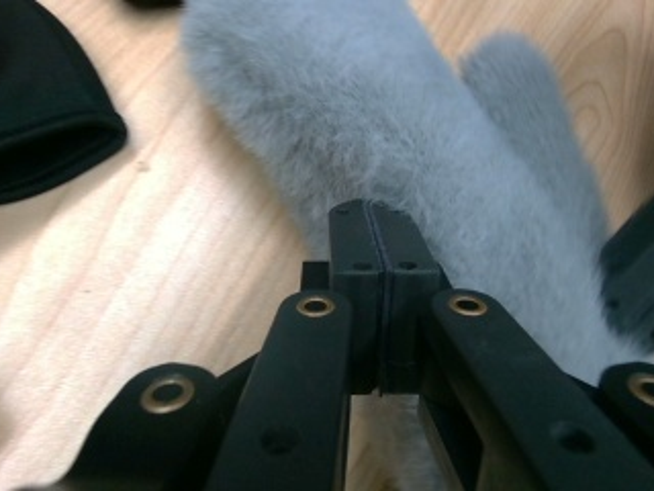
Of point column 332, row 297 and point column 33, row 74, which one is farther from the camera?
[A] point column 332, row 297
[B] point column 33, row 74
[B]
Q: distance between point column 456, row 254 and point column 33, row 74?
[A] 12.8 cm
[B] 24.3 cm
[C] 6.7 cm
[A]
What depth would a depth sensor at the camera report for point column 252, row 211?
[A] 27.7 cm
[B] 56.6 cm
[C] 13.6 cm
[C]
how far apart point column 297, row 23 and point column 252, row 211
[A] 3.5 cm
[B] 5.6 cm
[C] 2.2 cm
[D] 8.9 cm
[B]
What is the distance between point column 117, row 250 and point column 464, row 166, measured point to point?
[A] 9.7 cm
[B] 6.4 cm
[A]
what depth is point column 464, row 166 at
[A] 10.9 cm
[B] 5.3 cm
[A]
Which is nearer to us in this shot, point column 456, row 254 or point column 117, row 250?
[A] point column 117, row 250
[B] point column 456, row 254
[B]
